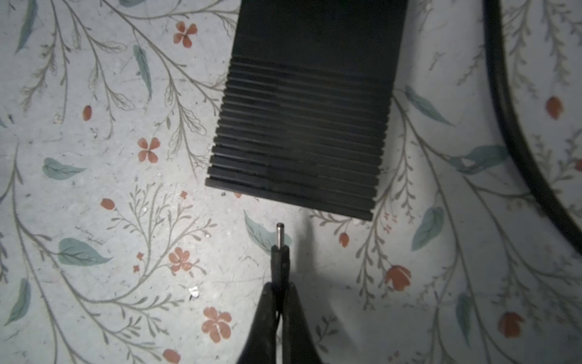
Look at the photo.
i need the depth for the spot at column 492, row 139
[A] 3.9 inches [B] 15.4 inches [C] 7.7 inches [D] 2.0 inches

[A]

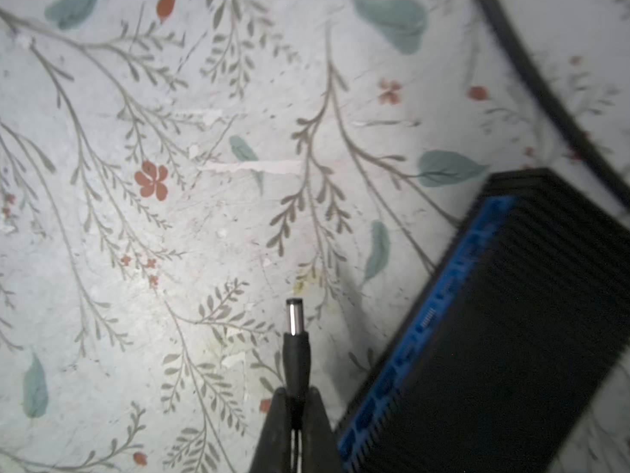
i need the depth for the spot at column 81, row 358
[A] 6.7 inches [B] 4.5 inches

[B]

